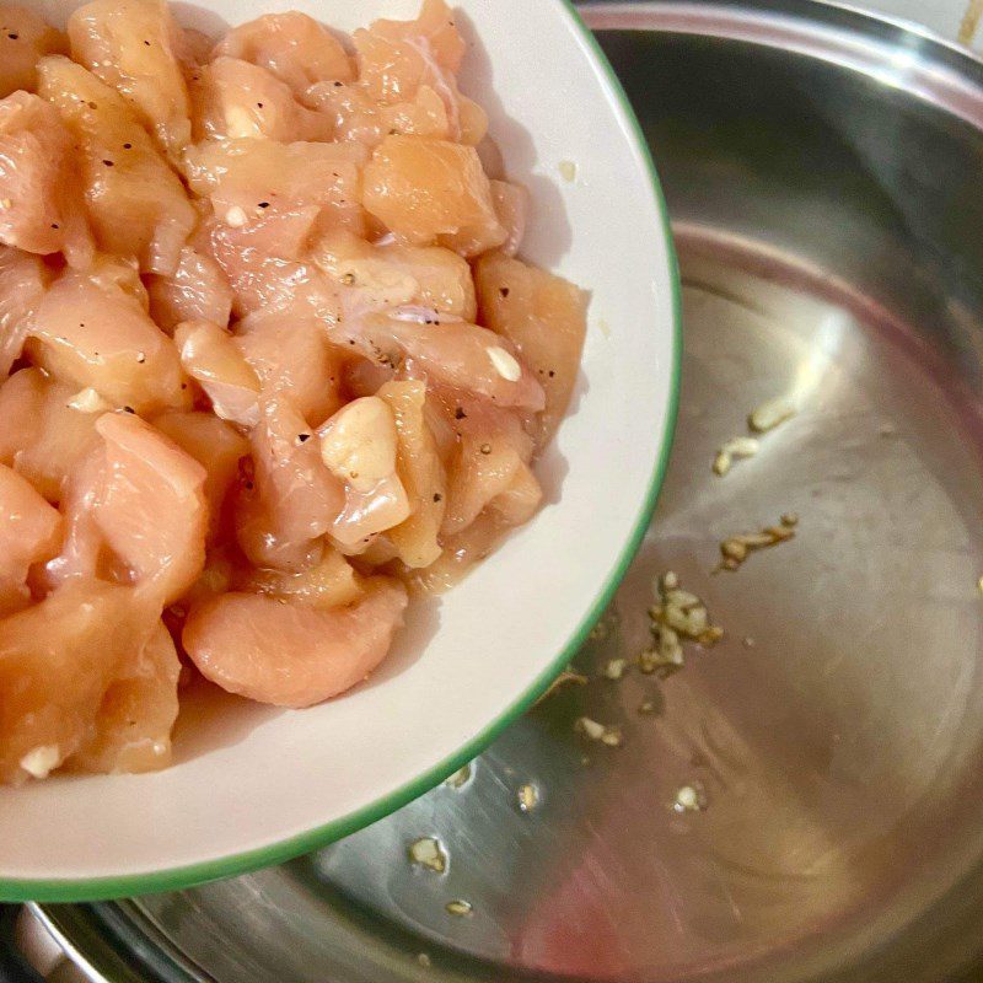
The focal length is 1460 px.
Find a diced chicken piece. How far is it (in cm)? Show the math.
Position in the image: (291, 644)
Opposite edges: (188, 651), (395, 633)
Apparent span = √((395 − 188)² + (651 − 633)²) = 208 px
Real span ≈ 3.6 cm
Depth = focal length × real span ÷ apparent span = 1460 × 3.6 ÷ 208 = 25.3 cm
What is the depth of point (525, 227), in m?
0.289
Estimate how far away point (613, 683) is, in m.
0.348
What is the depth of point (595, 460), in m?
0.273
